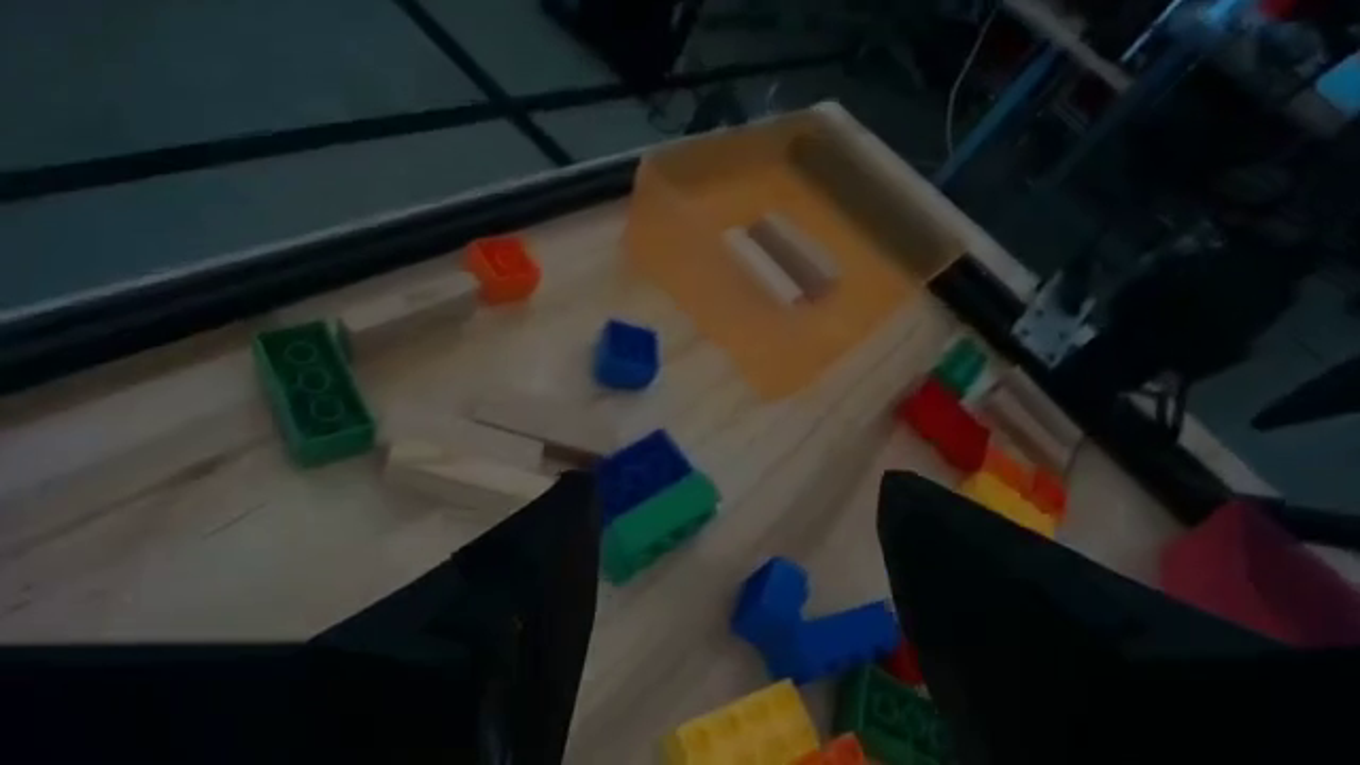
What is the length of the green brick near x=309, y=392 at its widest or tallest, whichever is longer?
approx. 67 millimetres
How far from the camera would you say the blue-on-green brick near x=657, y=500 is?
approx. 334 millimetres
